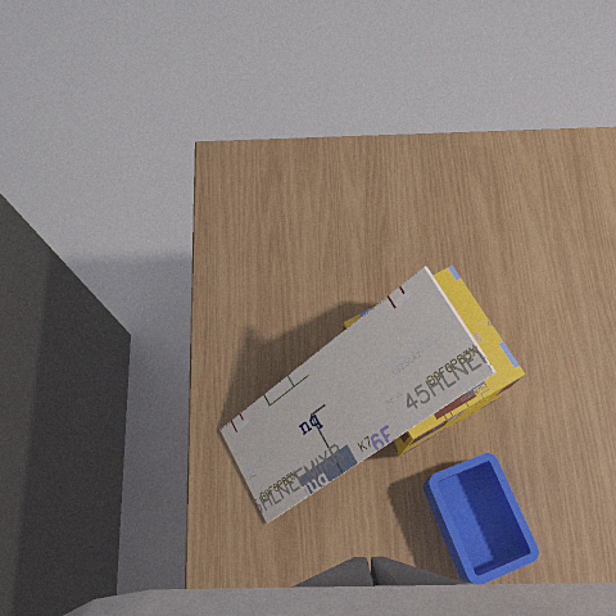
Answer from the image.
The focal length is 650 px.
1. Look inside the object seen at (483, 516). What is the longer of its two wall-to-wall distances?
3 in
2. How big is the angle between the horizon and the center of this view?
70°
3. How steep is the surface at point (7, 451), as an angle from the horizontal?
90°
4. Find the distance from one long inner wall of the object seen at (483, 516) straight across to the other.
2 in
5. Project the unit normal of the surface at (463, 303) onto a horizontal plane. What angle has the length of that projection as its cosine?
90°
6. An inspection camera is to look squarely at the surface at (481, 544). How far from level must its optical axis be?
90°
